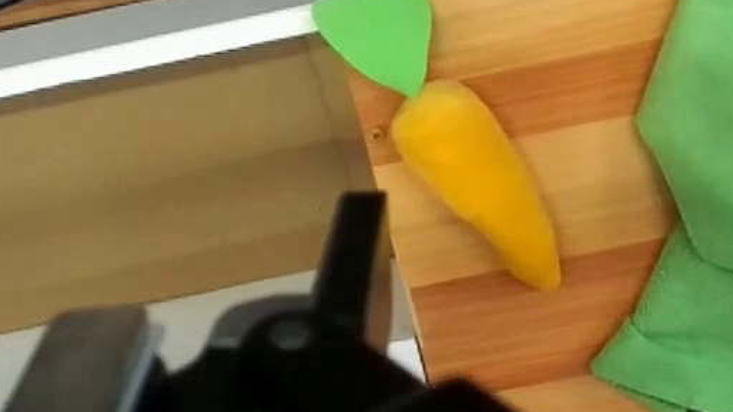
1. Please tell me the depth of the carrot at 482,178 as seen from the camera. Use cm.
44.0cm
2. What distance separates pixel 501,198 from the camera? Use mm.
444mm
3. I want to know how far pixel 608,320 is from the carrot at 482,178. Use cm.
10.5cm
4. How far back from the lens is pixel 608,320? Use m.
0.491m
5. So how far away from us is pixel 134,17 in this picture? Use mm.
590mm
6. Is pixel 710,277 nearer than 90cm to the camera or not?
yes
